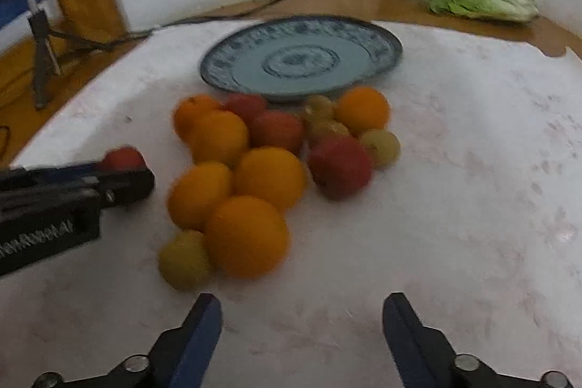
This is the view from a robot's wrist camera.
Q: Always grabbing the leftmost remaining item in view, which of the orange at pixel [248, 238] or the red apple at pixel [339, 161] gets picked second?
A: the red apple
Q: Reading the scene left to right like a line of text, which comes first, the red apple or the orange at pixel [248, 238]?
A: the orange
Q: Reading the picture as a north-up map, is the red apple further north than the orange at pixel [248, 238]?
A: yes
